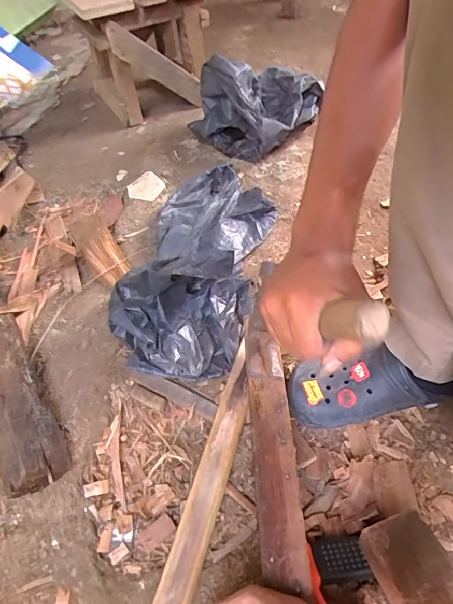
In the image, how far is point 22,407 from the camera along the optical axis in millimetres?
462

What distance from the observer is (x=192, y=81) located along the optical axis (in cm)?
97.0

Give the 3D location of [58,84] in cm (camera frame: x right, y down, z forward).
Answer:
(-49.6, -64.5, 116.0)

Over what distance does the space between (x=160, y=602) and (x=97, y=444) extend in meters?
0.190

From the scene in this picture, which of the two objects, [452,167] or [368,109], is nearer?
[452,167]

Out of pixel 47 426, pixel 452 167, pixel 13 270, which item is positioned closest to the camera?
pixel 452 167

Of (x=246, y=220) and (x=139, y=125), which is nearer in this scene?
(x=246, y=220)

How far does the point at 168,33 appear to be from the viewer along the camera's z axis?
1045 millimetres

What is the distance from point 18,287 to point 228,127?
525 millimetres

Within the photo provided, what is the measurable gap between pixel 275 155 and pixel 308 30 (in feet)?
2.852

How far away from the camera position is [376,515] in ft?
1.357

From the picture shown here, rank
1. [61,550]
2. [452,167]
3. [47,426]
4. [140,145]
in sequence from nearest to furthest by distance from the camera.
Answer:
1. [452,167]
2. [61,550]
3. [47,426]
4. [140,145]

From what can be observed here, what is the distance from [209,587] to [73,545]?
0.151 m

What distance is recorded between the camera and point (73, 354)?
55.7cm

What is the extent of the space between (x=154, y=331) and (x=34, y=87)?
999mm

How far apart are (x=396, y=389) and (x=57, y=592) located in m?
0.412

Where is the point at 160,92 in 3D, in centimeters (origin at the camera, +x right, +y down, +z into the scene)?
(-18.2, -58.1, 108.5)

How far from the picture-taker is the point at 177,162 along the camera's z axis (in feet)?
2.881

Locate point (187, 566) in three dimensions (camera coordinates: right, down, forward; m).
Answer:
(-0.038, 0.263, 0.388)

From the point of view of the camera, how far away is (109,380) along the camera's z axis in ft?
1.765

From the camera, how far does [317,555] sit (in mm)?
384

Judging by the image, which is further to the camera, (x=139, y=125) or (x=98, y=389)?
(x=139, y=125)

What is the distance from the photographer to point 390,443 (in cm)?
47.8
